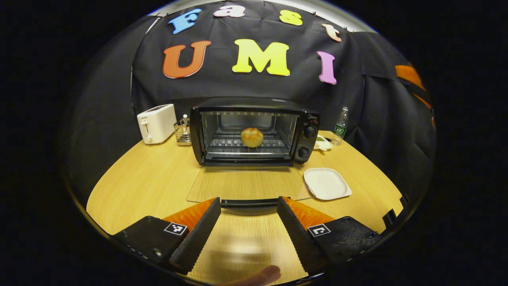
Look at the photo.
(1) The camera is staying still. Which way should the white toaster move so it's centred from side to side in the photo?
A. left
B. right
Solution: B
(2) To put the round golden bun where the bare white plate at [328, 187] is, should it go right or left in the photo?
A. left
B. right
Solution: B
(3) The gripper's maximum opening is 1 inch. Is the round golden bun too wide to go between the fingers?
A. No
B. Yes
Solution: B
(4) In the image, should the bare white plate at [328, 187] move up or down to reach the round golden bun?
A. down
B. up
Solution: B
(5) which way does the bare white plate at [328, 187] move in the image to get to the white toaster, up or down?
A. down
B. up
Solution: B
